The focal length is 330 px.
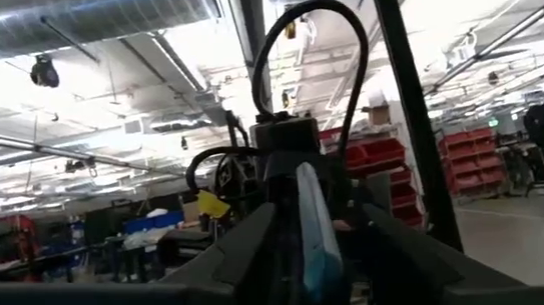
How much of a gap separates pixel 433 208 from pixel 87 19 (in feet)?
8.807

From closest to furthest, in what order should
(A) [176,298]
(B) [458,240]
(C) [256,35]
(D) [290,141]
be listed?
(A) [176,298], (D) [290,141], (B) [458,240], (C) [256,35]

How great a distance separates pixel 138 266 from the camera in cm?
400.3

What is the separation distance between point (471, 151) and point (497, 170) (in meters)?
0.535

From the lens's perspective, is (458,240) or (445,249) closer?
(445,249)

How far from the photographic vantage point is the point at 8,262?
11.813ft

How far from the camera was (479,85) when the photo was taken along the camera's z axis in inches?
204.97

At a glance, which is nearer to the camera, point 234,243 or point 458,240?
point 234,243

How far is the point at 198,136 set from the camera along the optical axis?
5573 millimetres

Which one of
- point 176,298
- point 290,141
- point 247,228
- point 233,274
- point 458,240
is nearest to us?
point 176,298

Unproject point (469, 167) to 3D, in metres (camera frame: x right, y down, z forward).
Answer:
(3.356, 0.253, 5.284)

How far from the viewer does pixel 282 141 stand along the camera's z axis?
0.937ft

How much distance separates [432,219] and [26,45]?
121.52 inches

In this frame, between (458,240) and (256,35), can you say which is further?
(256,35)

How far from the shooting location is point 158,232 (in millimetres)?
4249

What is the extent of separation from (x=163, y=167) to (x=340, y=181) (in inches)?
223.21

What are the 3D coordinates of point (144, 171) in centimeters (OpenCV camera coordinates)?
(-211.9, 32.1, 554.0)

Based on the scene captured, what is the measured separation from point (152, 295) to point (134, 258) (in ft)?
14.879

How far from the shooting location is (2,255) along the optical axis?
3.603 meters

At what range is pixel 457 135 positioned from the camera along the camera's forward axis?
5346mm

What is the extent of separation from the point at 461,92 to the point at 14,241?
21.608 ft

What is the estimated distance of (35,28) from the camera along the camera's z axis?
2.448 metres

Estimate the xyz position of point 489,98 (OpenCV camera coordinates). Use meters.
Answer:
(3.662, -0.915, 5.232)
